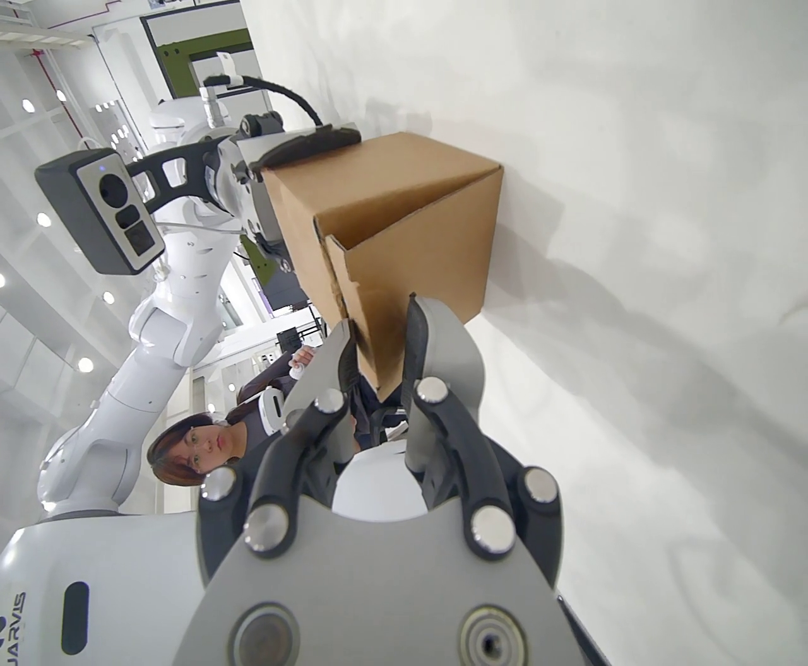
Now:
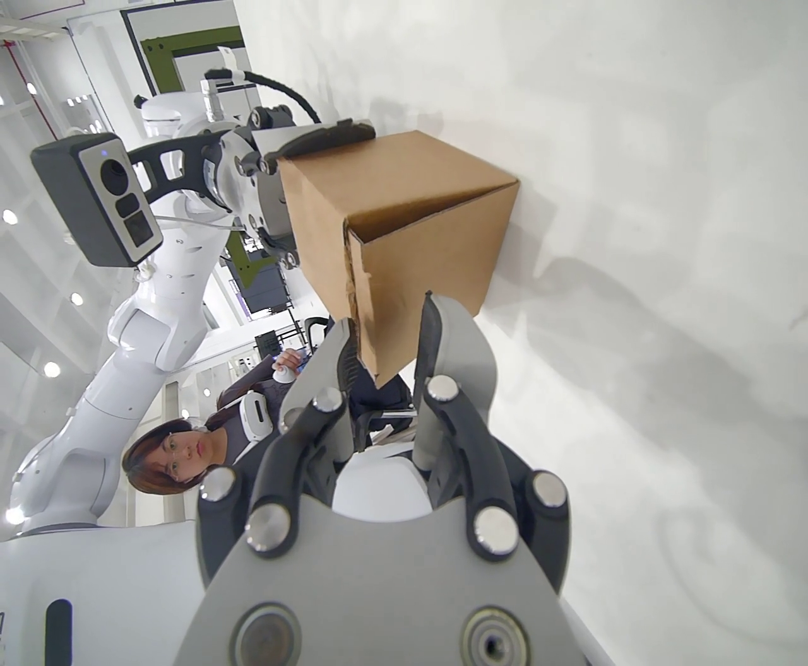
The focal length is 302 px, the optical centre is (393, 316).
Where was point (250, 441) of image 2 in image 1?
[265, 436]
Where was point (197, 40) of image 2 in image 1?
[211, 43]
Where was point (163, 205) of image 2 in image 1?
[171, 211]
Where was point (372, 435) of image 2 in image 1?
[388, 431]
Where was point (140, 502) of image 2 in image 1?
[168, 492]
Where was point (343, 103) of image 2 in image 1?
[342, 104]
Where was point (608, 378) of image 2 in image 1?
[604, 388]
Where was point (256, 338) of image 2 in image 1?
[278, 334]
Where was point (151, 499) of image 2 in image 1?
[177, 490]
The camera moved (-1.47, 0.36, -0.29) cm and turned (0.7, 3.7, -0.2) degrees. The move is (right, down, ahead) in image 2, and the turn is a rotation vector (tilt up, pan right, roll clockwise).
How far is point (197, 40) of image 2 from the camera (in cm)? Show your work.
Match in image 1: (211, 43)
Lens distortion: too large to triangulate
Depth ≈ 67.5 cm
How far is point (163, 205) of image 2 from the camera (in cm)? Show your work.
Match in image 1: (171, 211)
Lens distortion: too large to triangulate
Depth ≈ 27.7 cm
